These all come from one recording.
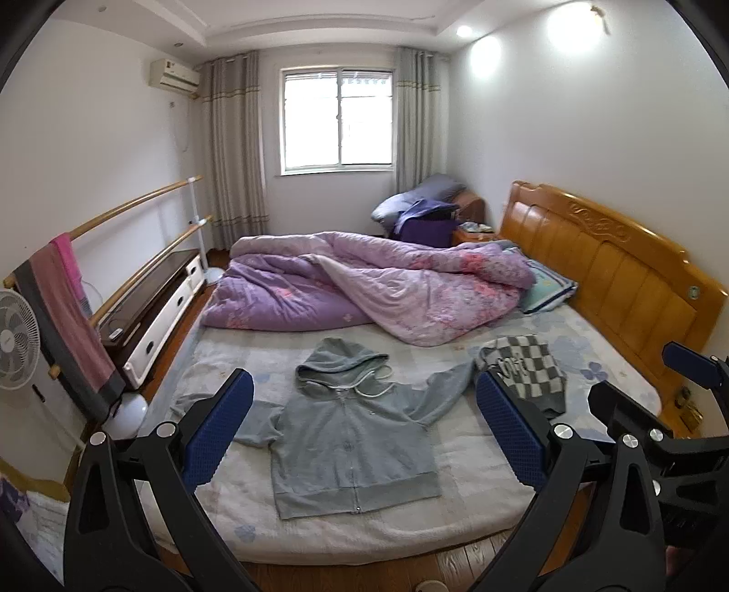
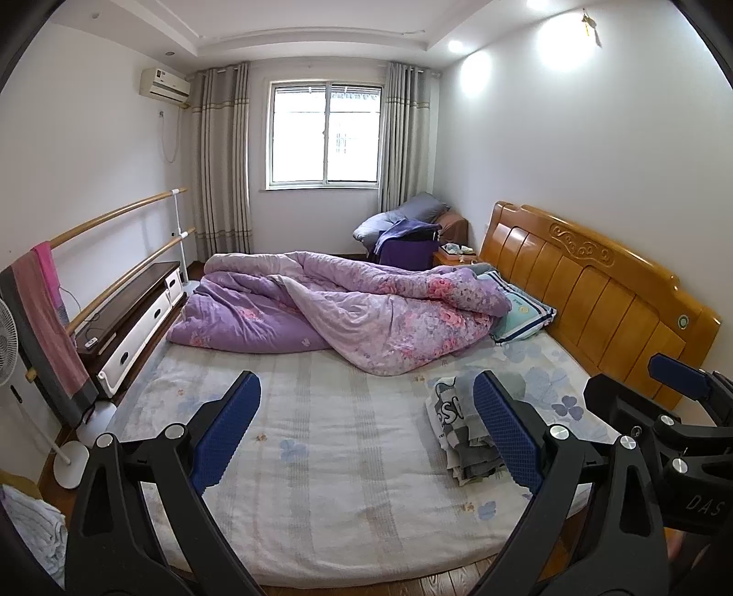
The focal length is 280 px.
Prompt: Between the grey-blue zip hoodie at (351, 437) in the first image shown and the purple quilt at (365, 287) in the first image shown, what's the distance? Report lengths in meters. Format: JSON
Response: {"value_m": 0.69}

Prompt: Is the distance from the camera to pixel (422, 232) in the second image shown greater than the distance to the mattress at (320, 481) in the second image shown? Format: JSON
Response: {"value": true}

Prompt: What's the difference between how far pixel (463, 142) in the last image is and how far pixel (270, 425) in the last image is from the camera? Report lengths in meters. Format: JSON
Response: {"value_m": 1.72}

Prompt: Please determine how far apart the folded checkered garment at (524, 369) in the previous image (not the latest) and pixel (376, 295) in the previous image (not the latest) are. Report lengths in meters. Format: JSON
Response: {"value_m": 0.70}

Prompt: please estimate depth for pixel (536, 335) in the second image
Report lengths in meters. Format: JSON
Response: {"value_m": 1.33}

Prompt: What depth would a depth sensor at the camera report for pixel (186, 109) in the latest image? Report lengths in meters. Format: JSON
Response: {"value_m": 2.41}

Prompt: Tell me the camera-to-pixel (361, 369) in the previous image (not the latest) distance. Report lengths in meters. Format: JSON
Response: {"value_m": 1.01}

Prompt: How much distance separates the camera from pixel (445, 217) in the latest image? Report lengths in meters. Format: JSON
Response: {"value_m": 2.80}

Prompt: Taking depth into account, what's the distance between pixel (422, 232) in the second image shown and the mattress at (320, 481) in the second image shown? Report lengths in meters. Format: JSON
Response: {"value_m": 2.33}

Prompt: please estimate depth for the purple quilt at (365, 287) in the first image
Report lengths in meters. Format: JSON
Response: {"value_m": 1.26}

